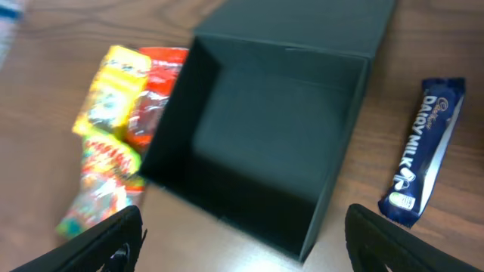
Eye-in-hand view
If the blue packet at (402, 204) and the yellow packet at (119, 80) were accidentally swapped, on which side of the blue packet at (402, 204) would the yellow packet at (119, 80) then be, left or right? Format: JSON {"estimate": "right"}
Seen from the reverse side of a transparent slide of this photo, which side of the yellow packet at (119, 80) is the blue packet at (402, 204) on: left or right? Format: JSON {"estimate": "left"}
